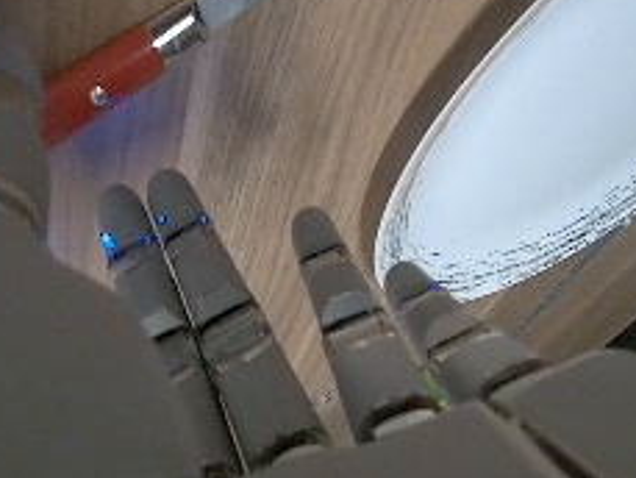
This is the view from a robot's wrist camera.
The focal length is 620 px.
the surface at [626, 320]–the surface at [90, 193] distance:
720 millimetres
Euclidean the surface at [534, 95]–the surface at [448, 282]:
127 millimetres
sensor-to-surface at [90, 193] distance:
209 millimetres
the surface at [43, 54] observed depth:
163 millimetres
